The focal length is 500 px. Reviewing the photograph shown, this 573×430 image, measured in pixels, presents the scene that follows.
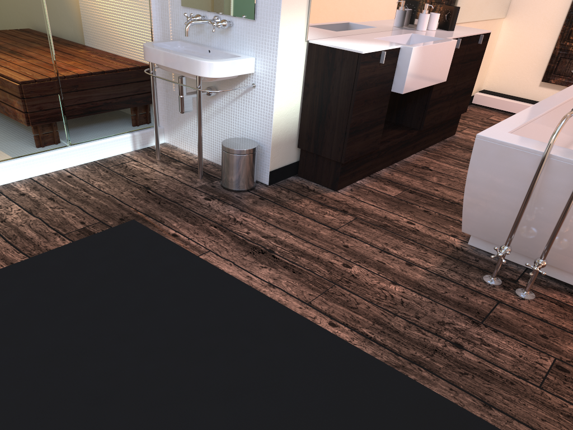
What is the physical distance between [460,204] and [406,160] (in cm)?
74

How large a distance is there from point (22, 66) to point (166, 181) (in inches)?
38.8

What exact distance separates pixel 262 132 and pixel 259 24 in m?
0.60

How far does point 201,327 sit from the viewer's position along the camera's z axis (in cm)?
79

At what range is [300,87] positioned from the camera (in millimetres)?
2976

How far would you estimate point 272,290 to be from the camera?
7.19ft

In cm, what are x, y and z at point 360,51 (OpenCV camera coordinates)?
(39, -98, 266)

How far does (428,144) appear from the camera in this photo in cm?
398

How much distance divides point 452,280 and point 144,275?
1.81 m

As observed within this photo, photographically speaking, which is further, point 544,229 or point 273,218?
point 273,218

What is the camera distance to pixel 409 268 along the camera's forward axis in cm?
243

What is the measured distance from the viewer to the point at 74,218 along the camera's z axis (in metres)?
2.60

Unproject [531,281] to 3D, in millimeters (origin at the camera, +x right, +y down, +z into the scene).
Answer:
(1112, 214, 2251)

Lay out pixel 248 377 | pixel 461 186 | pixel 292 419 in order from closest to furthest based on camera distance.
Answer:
pixel 292 419
pixel 248 377
pixel 461 186

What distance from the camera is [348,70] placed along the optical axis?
274cm

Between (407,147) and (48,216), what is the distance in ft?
8.09

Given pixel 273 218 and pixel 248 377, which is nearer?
pixel 248 377

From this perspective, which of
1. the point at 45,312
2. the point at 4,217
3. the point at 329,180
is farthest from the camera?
the point at 329,180

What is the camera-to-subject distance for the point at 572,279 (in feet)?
7.70

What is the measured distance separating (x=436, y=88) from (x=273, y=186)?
1.45m

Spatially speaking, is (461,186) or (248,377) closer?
(248,377)

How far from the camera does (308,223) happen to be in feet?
9.02

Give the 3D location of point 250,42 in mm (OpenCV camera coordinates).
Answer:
(-204, -1085, 2803)
